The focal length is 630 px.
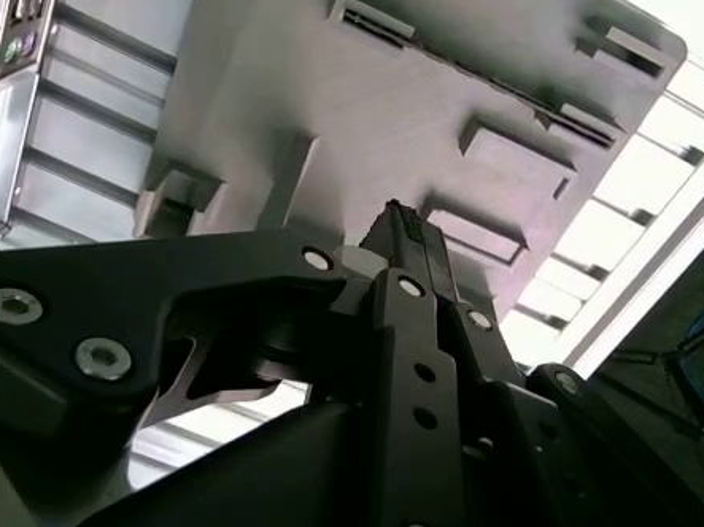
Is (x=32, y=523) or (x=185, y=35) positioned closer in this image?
(x=32, y=523)

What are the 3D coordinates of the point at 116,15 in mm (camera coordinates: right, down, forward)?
(-112, -119, 304)

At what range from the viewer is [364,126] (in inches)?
12.50

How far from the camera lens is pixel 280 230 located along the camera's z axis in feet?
0.405

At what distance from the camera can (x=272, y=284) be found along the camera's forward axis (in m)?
0.107

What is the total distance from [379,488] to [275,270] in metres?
0.049

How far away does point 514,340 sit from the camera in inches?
15.25

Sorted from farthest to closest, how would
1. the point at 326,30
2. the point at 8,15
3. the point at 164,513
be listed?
the point at 326,30 → the point at 8,15 → the point at 164,513

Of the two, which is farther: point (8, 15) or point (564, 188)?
point (564, 188)

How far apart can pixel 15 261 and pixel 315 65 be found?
0.796ft

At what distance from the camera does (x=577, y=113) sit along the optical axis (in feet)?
0.936

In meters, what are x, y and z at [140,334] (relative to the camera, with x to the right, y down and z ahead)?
(-0.027, 0.009, 0.081)

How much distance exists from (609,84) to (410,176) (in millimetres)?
105

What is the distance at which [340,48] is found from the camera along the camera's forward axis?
0.300m

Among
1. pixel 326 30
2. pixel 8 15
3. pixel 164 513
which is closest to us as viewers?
pixel 164 513

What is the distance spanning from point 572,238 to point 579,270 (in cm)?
2.3

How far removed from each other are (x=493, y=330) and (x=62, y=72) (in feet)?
0.923

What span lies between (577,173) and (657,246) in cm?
7.9

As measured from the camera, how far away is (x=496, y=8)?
0.288 meters

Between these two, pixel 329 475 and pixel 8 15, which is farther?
pixel 8 15

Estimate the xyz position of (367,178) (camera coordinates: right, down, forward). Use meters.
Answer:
(0.008, -0.044, 0.332)

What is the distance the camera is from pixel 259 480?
0.232 ft

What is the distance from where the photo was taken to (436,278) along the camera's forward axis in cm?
14.4
